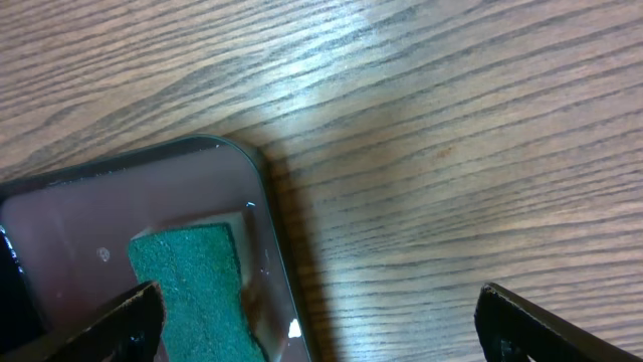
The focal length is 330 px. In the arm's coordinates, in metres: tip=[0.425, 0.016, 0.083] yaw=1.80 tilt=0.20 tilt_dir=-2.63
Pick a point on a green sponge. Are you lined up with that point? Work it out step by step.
Green sponge: at (184, 257)
Going straight down, the gripper lands at: (328, 205)
Gap right in the image: about -0.069 m
Gap up in the image: about -0.019 m
Image right, in the arm's axes = (cos(yaw), sin(yaw)) = (cos(1.80), sin(1.80)) = (-0.227, 0.974)
Image up, in the arm's axes = (-sin(yaw), cos(yaw)) = (-0.974, -0.227)
Move = gap right * image right + gap up * image up = -0.069 * (-0.227, 0.974) + (-0.019) * (-0.974, -0.227) = (0.034, -0.063) m
Target = tip + move = (0.425, 0.016) + (0.034, -0.063) = (0.459, -0.047) m
Distance to move = sqrt(0.034^2 + (-0.063)^2) = 0.072 m
Lined up (within 0.02 m)? 0.072 >= 0.02, so no
